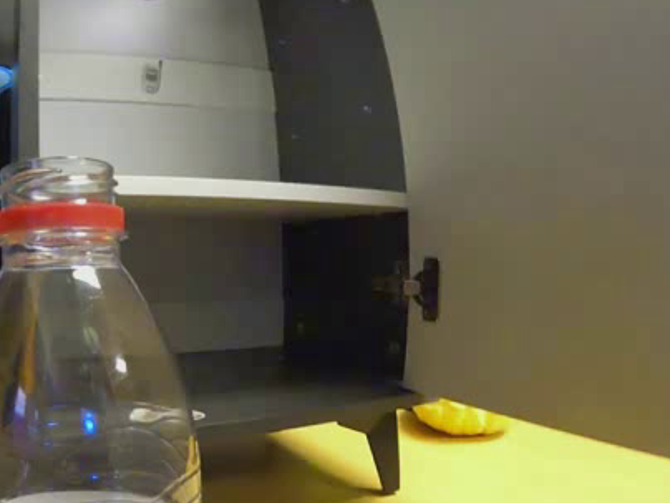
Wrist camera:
The real-world distance between the cabinet at (213, 155) and the surface at (183, 73) is approximately 5.5 in.
The range from the camera to the bottle at (73, 488) is 3.3 in.
The bottle at (73, 488) lies at a distance from the surface at (412, 123) of about 19.4 in.
Checking the surface at (513, 200) against the cabinet at (213, 155), the farther from the camera turns out to be the cabinet at (213, 155).
The surface at (412, 123) appears at a camera distance of 20.3 in.
